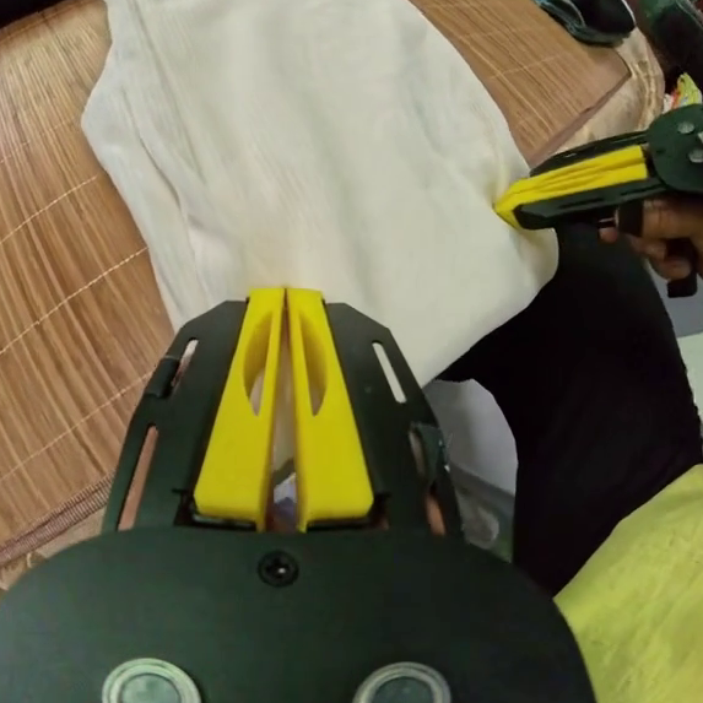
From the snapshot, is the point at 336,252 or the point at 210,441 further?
the point at 336,252

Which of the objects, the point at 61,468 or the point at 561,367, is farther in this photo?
the point at 561,367

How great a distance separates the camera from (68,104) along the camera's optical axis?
168 millimetres

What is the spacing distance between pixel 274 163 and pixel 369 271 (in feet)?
0.29

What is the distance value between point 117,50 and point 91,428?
0.892ft

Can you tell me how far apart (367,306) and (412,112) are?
0.17m

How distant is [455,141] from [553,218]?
0.336ft

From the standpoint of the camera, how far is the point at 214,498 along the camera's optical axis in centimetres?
6.2

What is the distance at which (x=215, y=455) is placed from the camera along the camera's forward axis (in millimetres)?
69

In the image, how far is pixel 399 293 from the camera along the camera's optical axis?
211mm

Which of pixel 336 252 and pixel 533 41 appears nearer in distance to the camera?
pixel 336 252

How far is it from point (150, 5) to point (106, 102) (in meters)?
0.12

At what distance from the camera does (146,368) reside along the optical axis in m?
0.18

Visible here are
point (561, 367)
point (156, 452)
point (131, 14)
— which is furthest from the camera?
point (561, 367)

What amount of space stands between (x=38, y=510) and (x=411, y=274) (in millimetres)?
290

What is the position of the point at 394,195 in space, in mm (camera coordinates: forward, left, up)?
(218, -32, 102)

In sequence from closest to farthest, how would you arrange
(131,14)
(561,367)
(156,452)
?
(156,452)
(131,14)
(561,367)

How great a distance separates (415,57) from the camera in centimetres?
24.4

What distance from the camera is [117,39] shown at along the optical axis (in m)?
0.15

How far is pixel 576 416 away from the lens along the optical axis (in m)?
0.33

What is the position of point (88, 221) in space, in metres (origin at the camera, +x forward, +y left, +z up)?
(0.175, 0.174, 0.084)

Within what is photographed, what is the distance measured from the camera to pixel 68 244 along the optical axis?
0.555ft

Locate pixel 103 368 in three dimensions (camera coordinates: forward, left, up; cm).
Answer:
(17.5, 14.9, -1.5)
